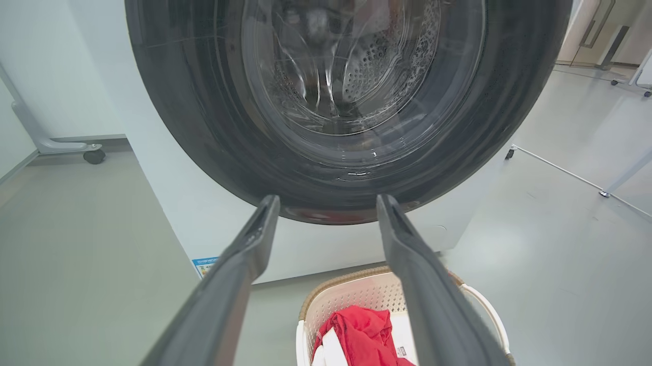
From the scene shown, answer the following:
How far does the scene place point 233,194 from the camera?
0.40m

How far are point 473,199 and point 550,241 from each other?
0.45m

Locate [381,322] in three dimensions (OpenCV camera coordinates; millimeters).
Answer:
(104, 246, 469)

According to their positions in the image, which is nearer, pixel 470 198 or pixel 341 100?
pixel 341 100

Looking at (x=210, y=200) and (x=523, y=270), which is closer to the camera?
(x=210, y=200)

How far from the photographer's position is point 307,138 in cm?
38.4

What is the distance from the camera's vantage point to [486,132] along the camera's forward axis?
1.263ft

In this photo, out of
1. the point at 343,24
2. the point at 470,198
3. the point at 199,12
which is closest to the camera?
the point at 199,12

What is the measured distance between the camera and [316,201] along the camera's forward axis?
0.41 meters

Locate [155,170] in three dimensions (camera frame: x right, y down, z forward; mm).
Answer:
(-251, -34, 354)

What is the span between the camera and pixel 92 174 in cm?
90.4

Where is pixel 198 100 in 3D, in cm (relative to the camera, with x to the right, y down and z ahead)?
(-15.0, -11.0, 28.5)

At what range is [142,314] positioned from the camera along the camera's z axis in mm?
510

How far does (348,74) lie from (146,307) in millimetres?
620

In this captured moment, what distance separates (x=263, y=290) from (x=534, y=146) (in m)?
1.43

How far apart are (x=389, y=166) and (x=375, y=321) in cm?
29.0

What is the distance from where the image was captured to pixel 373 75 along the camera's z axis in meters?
0.37

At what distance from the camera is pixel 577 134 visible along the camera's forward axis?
1.37 metres

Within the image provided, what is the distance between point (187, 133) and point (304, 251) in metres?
0.33

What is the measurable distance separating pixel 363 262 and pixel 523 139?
1.23m

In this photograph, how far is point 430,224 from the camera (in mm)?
556

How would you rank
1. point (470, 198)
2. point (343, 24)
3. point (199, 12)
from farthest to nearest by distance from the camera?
point (470, 198), point (343, 24), point (199, 12)
